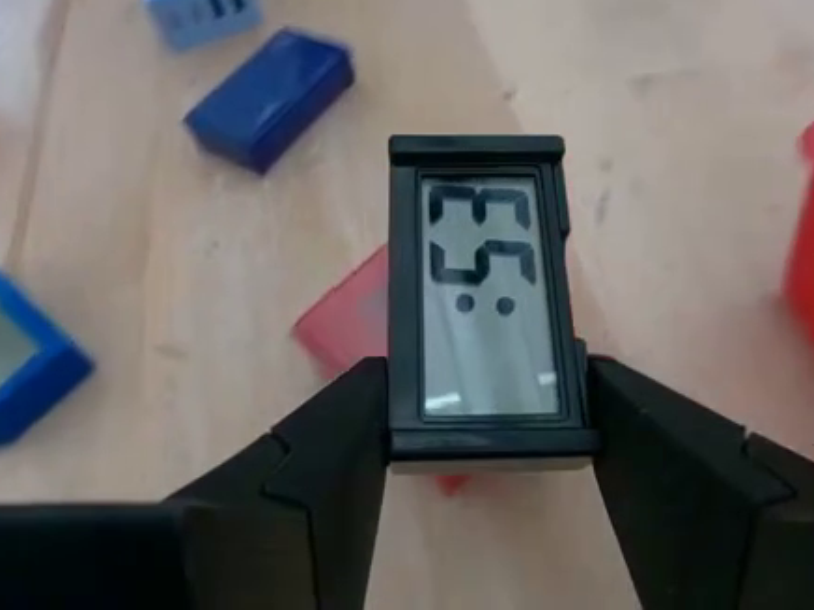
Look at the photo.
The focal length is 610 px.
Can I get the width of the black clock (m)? approximately 0.031 metres
